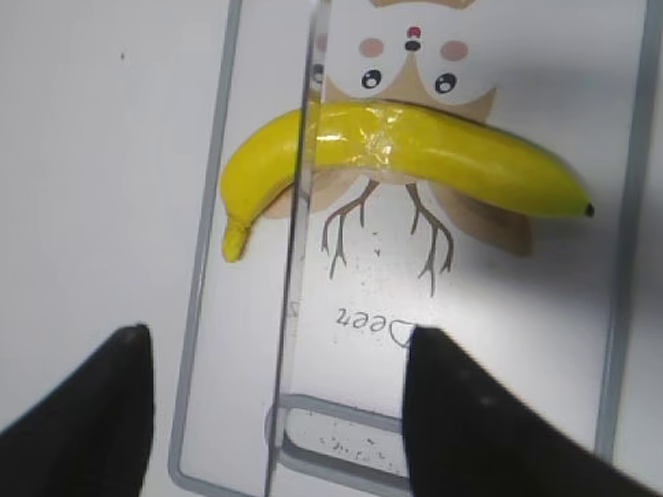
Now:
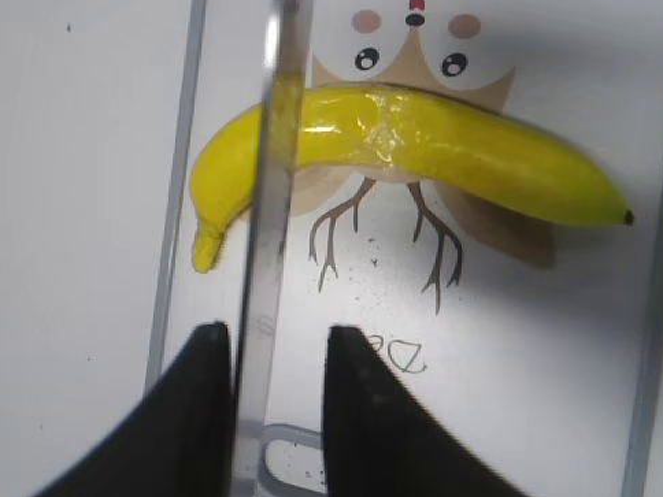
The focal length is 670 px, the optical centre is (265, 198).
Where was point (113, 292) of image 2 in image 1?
[154, 280]
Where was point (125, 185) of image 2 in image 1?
[165, 188]
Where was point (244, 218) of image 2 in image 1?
[267, 215]
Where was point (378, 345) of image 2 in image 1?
[382, 325]
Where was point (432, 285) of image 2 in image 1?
[427, 272]
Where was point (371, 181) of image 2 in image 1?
[375, 183]
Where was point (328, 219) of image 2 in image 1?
[338, 216]
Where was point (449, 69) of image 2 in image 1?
[441, 86]
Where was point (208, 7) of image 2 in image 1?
[238, 36]
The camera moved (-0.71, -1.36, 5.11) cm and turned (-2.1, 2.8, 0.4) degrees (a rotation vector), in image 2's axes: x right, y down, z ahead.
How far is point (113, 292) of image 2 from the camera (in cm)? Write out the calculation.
Match in image 1: (154, 280)
Lens distortion: small
Without the rotation = (154, 280) rotated by (2.1, -2.8, -0.4) degrees = (121, 257)
Shift in y = 257 - 292 = -35 px
Pixels from centre = 257 - 198 = 59 px
Depth = (focal length × move down - pixels from centre × move ahead) / shift = (670 × (-1.36) - 59 × 5.11) / (-35) = (-911.2 - 301.49) / (-35) = -1212.69 / (-35) = 34.6 cm
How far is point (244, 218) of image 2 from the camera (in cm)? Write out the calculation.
Match in image 1: (267, 215)
Lens distortion: small
Without the rotation = (267, 215) rotated by (2.1, -2.8, -0.4) degrees = (234, 191)
Shift in y = 191 - 218 = -27 px
Pixels from centre = 191 - 198 = -7 px
Depth = (focal length × move down - pixels from centre × move ahead) / shift = (670 × (-1.36) - (-7) × 5.11) / (-27) = (-911.2 - (-35.77)) / (-27) = -875.43 / (-27) = 32.4 cm
